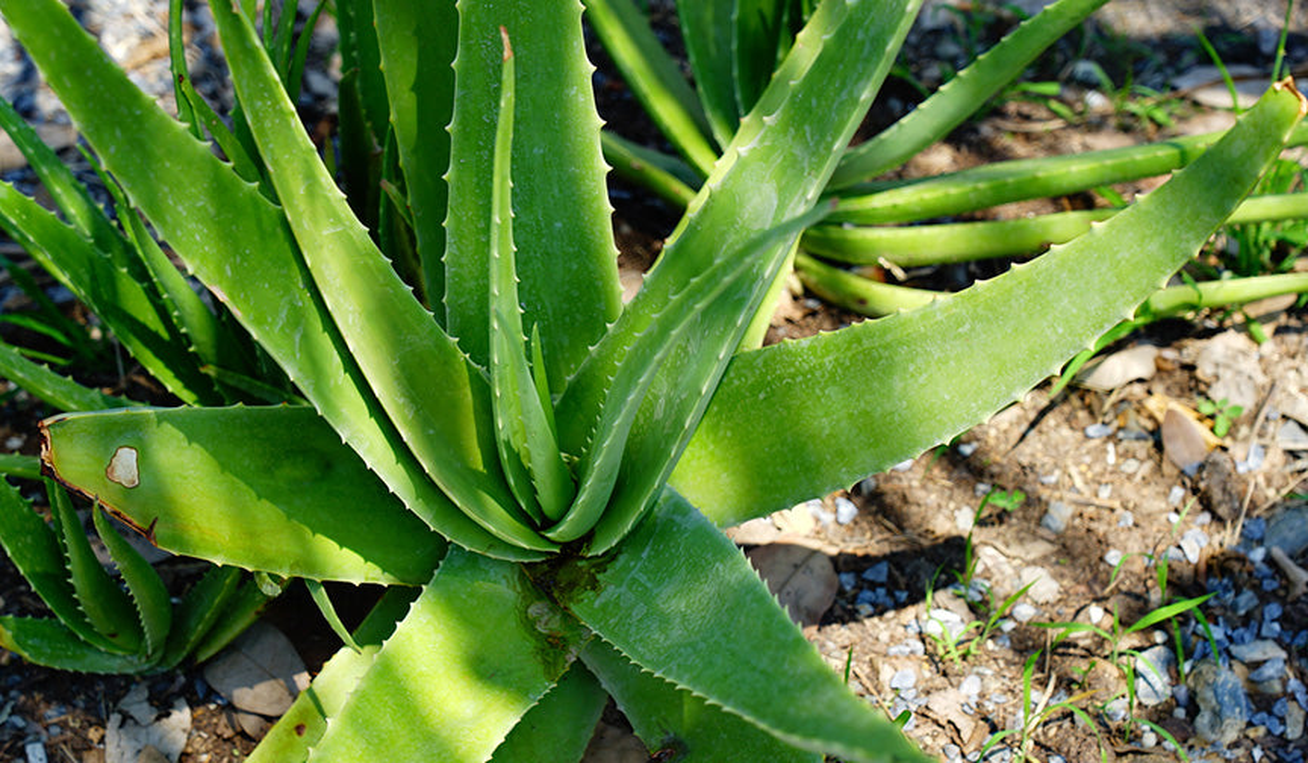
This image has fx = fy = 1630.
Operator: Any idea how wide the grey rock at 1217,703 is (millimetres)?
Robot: That'd be about 31 millimetres.
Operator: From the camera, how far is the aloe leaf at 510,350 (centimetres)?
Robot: The depth is 77.9 centimetres.
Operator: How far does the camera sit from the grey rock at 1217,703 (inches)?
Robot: Depth: 40.5 inches.
